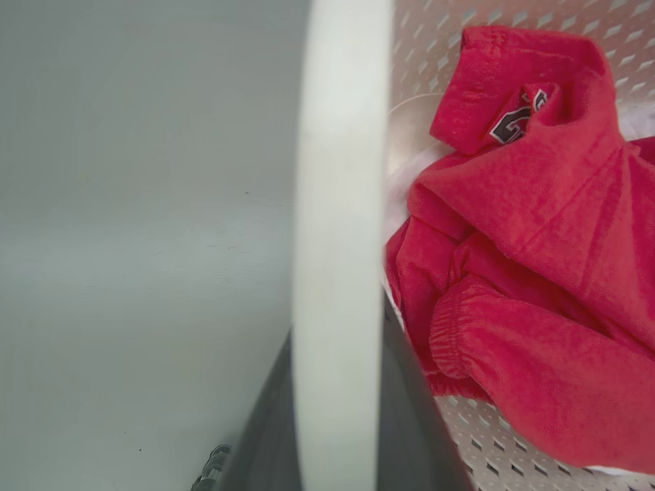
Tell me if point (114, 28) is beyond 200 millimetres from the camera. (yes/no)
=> Yes.
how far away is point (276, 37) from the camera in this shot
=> 389 millimetres.
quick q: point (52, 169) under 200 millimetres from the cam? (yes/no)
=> No.
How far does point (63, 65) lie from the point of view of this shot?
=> 365 millimetres.
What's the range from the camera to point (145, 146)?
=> 366 millimetres.
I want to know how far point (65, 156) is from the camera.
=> 358 millimetres.
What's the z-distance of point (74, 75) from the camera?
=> 366 millimetres.
